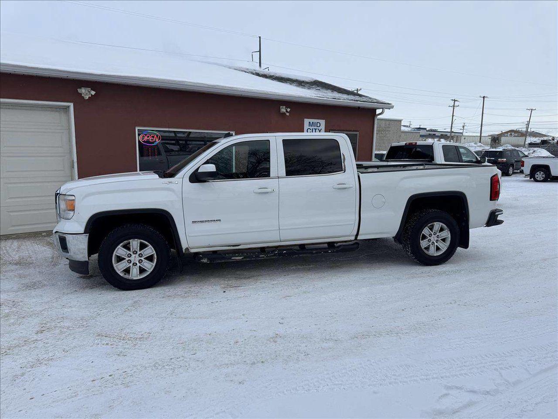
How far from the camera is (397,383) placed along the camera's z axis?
3.02m

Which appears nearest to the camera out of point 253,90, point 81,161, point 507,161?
point 81,161

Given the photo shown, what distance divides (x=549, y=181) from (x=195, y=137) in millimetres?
18834

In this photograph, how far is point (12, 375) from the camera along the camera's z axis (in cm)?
329

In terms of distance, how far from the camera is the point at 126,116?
30.4 feet

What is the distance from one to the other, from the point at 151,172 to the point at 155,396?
3.51 meters

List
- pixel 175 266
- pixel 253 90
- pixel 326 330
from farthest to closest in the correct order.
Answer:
pixel 253 90
pixel 175 266
pixel 326 330

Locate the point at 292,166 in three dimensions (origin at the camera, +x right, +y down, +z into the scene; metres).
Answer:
(0.18, -0.58, 5.42)

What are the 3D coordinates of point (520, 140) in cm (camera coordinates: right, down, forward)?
(4758, -1363, 7800)

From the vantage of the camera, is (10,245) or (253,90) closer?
(10,245)

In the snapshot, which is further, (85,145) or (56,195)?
(85,145)

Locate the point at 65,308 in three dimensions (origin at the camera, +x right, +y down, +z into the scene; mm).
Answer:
(-2475, 1148, 4578)

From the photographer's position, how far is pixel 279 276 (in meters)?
5.52

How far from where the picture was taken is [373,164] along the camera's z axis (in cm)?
664

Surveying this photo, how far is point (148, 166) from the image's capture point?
9781 mm

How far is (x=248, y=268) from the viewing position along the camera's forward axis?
5922 mm

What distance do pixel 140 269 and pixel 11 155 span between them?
202 inches

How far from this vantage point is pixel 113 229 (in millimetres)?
5059

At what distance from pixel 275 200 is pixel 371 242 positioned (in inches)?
115

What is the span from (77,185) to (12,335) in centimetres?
185

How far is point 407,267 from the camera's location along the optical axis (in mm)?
5898

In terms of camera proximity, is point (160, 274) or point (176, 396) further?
point (160, 274)

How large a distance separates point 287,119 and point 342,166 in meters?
6.55
